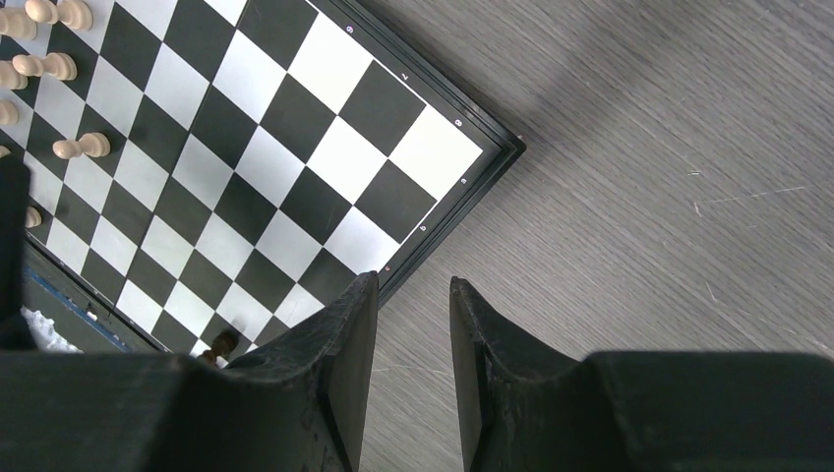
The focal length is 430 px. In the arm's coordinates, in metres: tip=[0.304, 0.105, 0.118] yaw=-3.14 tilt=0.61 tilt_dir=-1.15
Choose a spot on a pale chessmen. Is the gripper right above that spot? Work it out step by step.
Pale chessmen: at (56, 64)
Going straight down, the gripper lands at: (457, 218)
Offset right in the picture ≈ -0.248 m
Offset up in the picture ≈ 0.078 m
Picture right, in the arm's axes = (cos(yaw), sin(yaw)) = (cos(-3.14), sin(-3.14)) = (-1.000, -0.002)
Picture up, in the arm's axes = (-sin(yaw), cos(yaw)) = (0.002, -1.000)
Move = offset right · picture right + offset up · picture up = -0.248 · (-1.000, -0.002) + 0.078 · (0.002, -1.000) = (0.248, -0.078) m
Target = tip + move = (0.304, 0.105) + (0.248, -0.078) = (0.552, 0.027) m
Length of the move = √(0.248² + (-0.078)²) = 0.260 m
Lined up (within 0.02 m)? 0.260 ≥ 0.02, so no
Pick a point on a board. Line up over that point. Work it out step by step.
Board: at (305, 157)
Going straight down, the gripper lands at: (457, 218)
Offset right in the picture ≈ -0.089 m
Offset up in the picture ≈ 0.027 m
Picture right, in the arm's axes = (cos(yaw), sin(yaw)) = (cos(-3.14), sin(-3.14)) = (-1.000, -0.002)
Picture up, in the arm's axes = (-sin(yaw), cos(yaw)) = (0.002, -1.000)
Move = offset right · picture right + offset up · picture up = -0.089 · (-1.000, -0.002) + 0.027 · (0.002, -1.000) = (0.089, -0.027) m
Target = tip + move = (0.304, 0.105) + (0.089, -0.027) = (0.393, 0.078) m
Length of the move = √(0.089² + (-0.027)²) = 0.093 m
Lined up already (within 0.02 m)? 0.093 ≥ 0.02, so no
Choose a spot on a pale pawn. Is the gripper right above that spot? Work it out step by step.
Pale pawn: at (93, 145)
Going straight down, the gripper lands at: (457, 218)
Offset right in the picture ≈ -0.238 m
Offset up in the picture ≈ 0.030 m
Picture right, in the arm's axes = (cos(yaw), sin(yaw)) = (cos(-3.14), sin(-3.14)) = (-1.000, -0.002)
Picture up, in the arm's axes = (-sin(yaw), cos(yaw)) = (0.002, -1.000)
Move = offset right · picture right + offset up · picture up = -0.238 · (-1.000, -0.002) + 0.030 · (0.002, -1.000) = (0.238, -0.030) m
Target = tip + move = (0.304, 0.105) + (0.238, -0.030) = (0.542, 0.075) m
Length of the move = √(0.238² + (-0.030)²) = 0.240 m
Lined up (within 0.02 m)? 0.240 ≥ 0.02, so no
